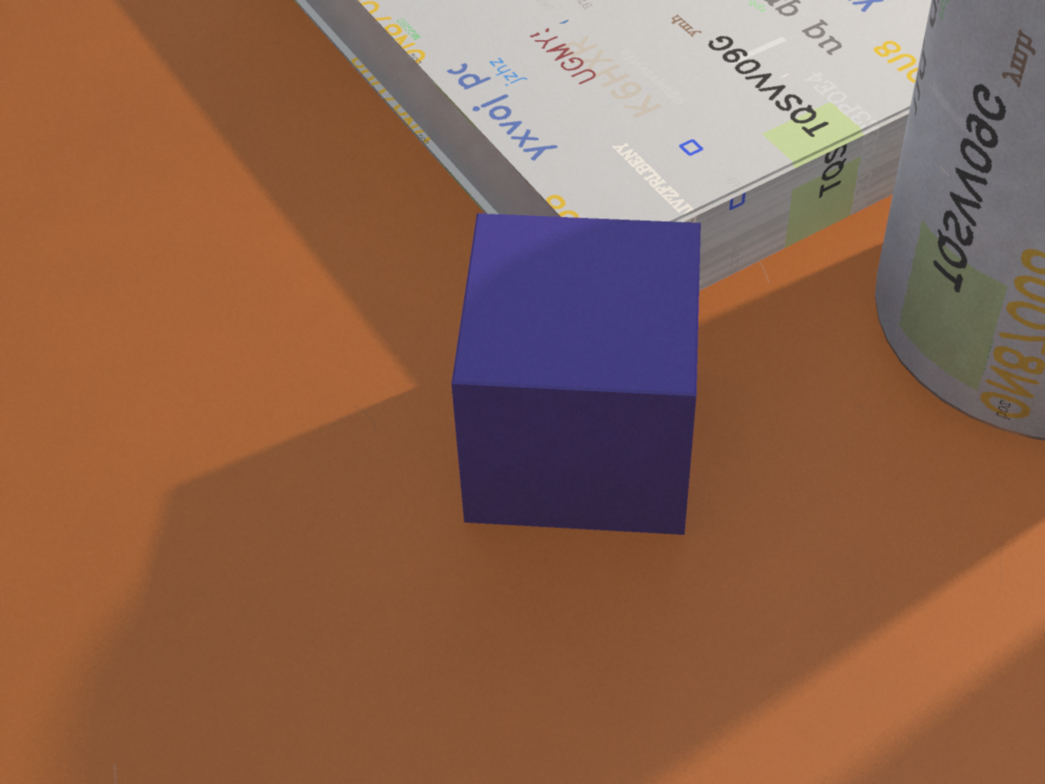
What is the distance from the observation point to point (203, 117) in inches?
16.16

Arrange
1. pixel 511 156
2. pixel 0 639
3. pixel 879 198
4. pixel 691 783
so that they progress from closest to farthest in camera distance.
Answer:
pixel 691 783 → pixel 0 639 → pixel 511 156 → pixel 879 198

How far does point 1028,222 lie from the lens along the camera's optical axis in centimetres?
29.5

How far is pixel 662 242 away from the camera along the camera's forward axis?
0.317 meters

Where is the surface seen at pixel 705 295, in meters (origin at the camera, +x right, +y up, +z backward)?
(0.041, 0.021, -0.368)

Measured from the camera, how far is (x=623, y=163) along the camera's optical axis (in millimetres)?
358

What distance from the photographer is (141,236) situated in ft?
1.260

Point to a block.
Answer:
[578,373]

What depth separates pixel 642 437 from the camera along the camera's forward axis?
30.3cm

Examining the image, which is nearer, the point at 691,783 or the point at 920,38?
the point at 691,783

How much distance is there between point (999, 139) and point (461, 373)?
103 millimetres

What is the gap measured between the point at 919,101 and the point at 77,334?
0.608ft

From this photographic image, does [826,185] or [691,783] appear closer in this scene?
[691,783]

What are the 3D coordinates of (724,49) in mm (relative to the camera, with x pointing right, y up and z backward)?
(47, 79, -382)

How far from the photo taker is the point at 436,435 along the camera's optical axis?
34.4 centimetres

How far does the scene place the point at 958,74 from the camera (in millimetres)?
292

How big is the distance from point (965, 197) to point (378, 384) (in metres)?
0.127

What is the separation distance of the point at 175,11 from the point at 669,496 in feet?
0.685
